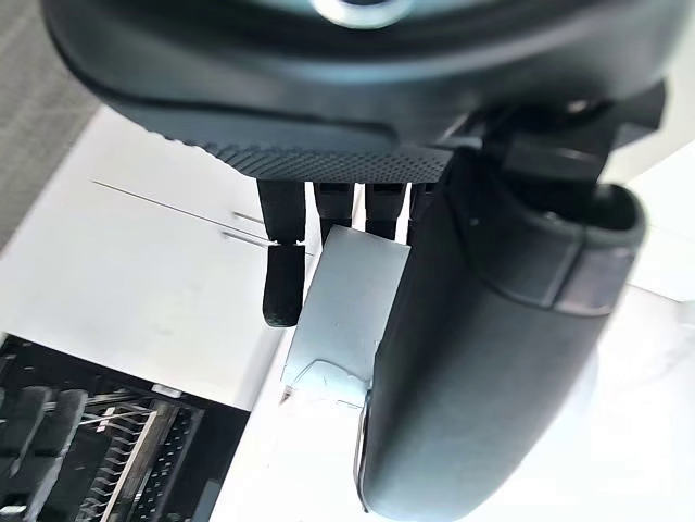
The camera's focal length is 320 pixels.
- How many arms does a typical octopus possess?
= Eight arms
- Find the distance between the point at column 188, row 224 and the camera. Give it in mm.
= 870
- For the log: distance between the point at column 348, row 311 and the point at column 219, row 390? Give it in mm.
= 780
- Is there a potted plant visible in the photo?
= No, there is not.
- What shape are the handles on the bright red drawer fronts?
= The drawer fronts are white rather than red, and their handles are slim bars.
- Depth to the point at column 348, row 311, please. Give it in mm.
= 118
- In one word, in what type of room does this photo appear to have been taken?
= Kitchen
